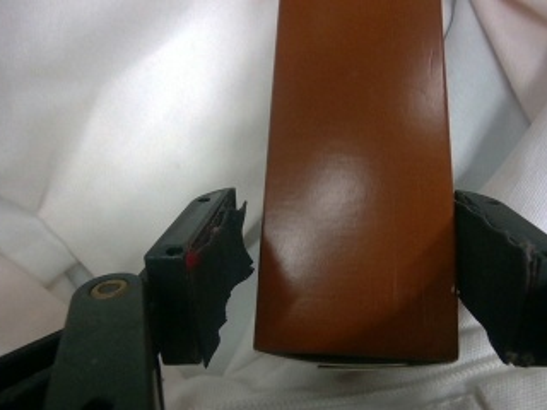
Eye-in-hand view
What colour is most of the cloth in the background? Most of the cloth is white.
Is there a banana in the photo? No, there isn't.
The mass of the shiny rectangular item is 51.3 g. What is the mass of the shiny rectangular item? 51.3 g
distance from the brown box at (x=358, y=171) to pixel (x=383, y=392)? (Unit: millimetres) No need to be exact. 65
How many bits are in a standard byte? Eight bits
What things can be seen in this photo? A glossy box-shaped object, pale fabric and two dark gripper fingers can be seen.
